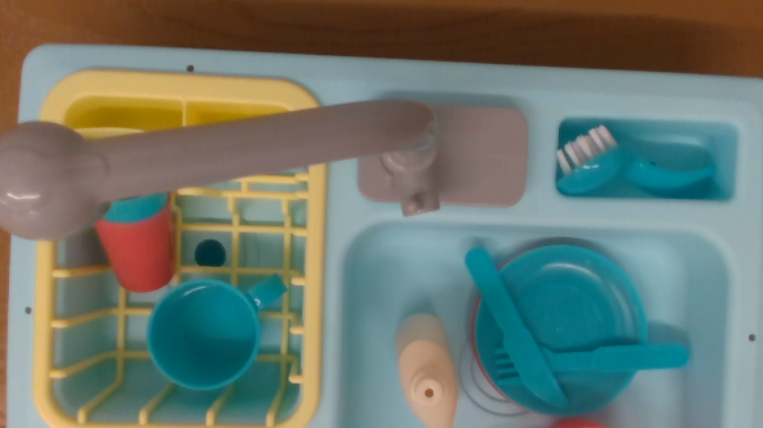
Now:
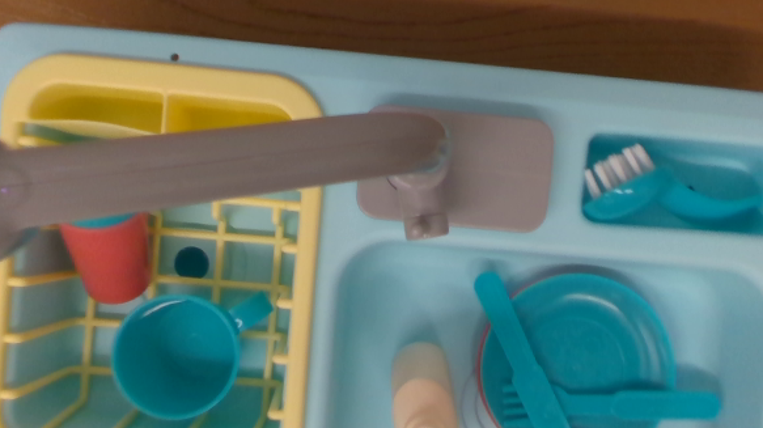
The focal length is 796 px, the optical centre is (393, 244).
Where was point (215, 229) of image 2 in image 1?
[230, 222]
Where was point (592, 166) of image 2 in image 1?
[563, 147]
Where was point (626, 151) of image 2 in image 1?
[591, 131]
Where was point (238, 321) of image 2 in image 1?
[257, 300]
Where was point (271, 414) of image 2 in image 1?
[292, 379]
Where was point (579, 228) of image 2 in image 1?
[554, 202]
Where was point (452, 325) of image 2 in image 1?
[447, 297]
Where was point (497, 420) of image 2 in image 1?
[492, 379]
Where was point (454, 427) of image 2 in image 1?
[454, 382]
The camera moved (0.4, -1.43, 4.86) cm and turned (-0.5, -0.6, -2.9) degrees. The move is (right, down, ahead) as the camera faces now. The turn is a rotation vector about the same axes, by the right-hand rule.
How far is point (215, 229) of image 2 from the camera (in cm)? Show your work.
Same point in image 1: (230, 222)
Lens distortion: small
Corrected for the turn = (230, 222) rotated by (0.5, 0.6, 2.9) degrees = (240, 207)
Parallax in x = 240 - 215 = 25 px
Pixels from centre = 240 - 393 = -153 px
Depth = (focal length · move right - pixels from centre · move ahead) / parallax = (796 · 0.4 - (-153) · 4.86) / 25 = (318.4 - (-743.58)) / 25 = 1061.98 / 25 = 42.5 cm
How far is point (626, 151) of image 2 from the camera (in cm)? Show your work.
Same point in image 1: (591, 131)
Lens distortion: small
Corrected for the turn = (591, 131) rotated by (0.5, 0.6, 2.9) degrees = (606, 134)
Parallax in x = 606 - 626 = -20 px
Pixels from centre = 606 - 393 = 213 px
Depth = (focal length · move right - pixels from centre · move ahead) / parallax = (796 · 0.4 - 213 · 4.86) / (-20) = (318.4 - 1035.18) / (-20) = -716.78 / (-20) = 35.8 cm
